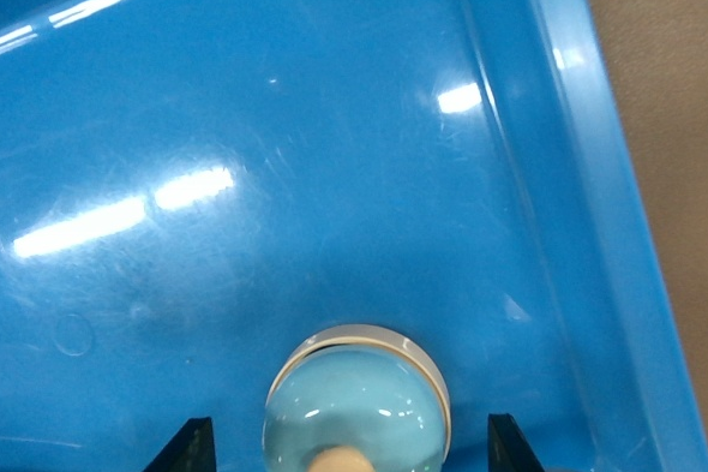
Question: How far does the camera sit from the pale-blue bell in inches? Reply in plain English.
Answer: Around 5.3 inches.

Question: L/R offset to the pale-blue bell from the tips in inches? Reply in plain English.
Answer: 0.1 inches right.

